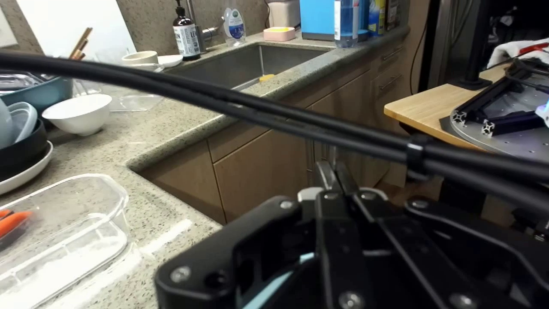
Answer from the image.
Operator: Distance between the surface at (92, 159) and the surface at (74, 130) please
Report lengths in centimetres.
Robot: I'd say 10.6 centimetres.
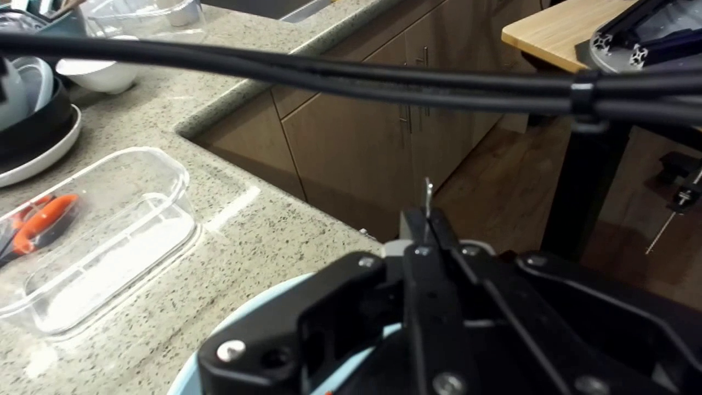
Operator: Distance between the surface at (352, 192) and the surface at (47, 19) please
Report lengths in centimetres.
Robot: I'd say 67.8 centimetres.
